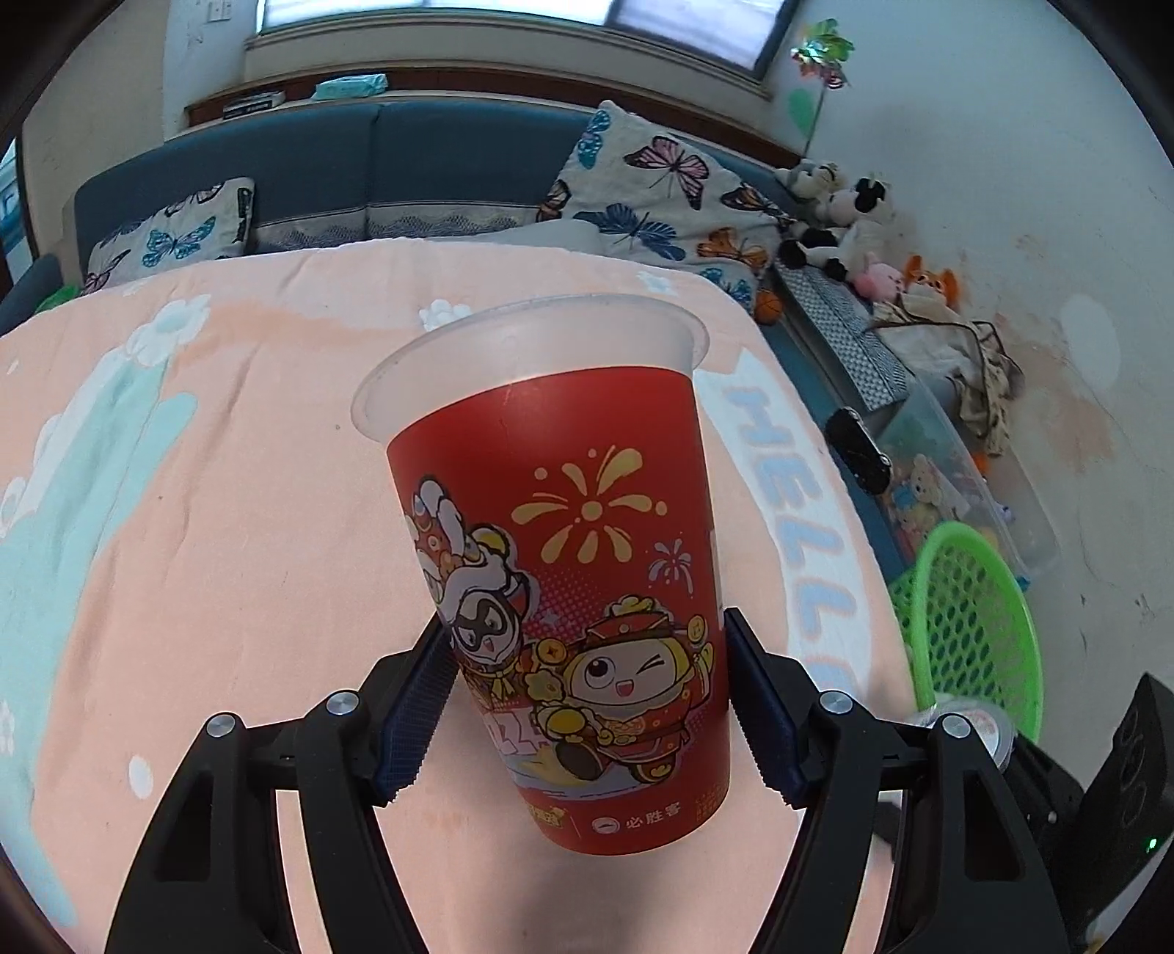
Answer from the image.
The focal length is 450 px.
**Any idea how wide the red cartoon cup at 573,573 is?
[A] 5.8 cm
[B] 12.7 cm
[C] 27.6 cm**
[A]

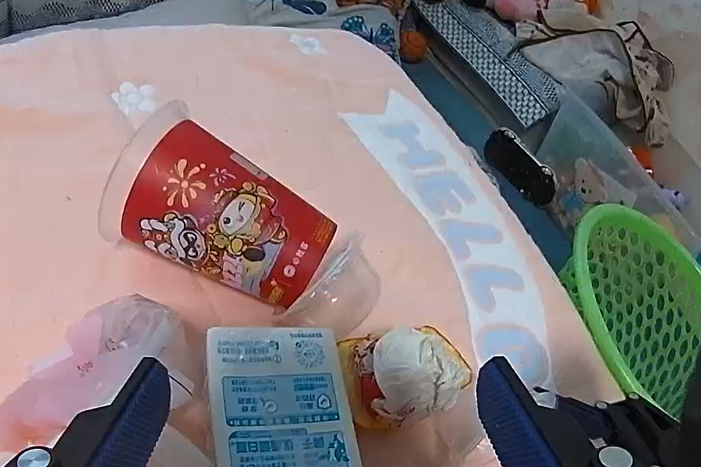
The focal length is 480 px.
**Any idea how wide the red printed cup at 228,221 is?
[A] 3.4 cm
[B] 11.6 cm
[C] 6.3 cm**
[C]

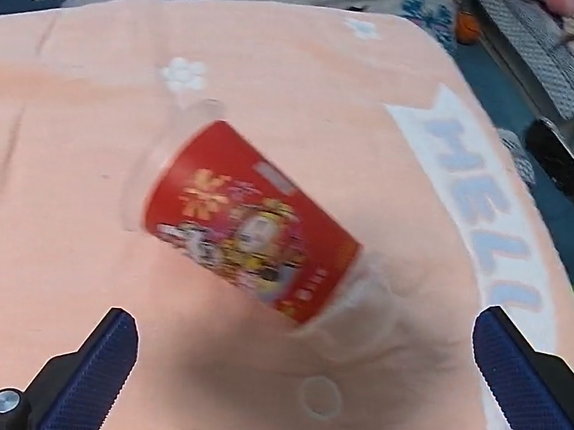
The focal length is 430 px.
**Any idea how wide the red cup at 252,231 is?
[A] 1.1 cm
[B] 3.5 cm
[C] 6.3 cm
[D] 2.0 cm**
[C]

